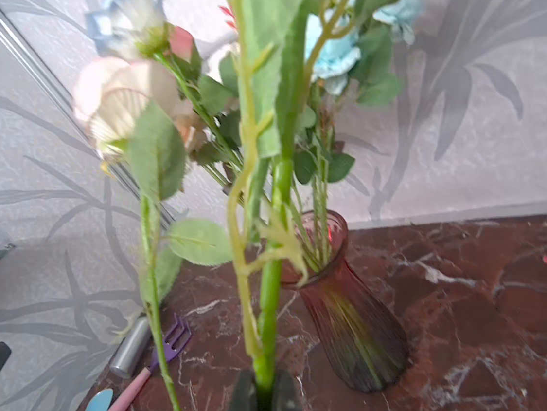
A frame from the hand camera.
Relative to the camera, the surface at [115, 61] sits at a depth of 208 mm.
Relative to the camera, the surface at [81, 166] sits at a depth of 808 mm.
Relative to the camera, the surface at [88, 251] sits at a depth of 807 mm.
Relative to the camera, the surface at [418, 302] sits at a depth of 483 mm.
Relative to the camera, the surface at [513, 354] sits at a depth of 385 mm.
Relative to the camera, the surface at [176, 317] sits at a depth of 735 mm.
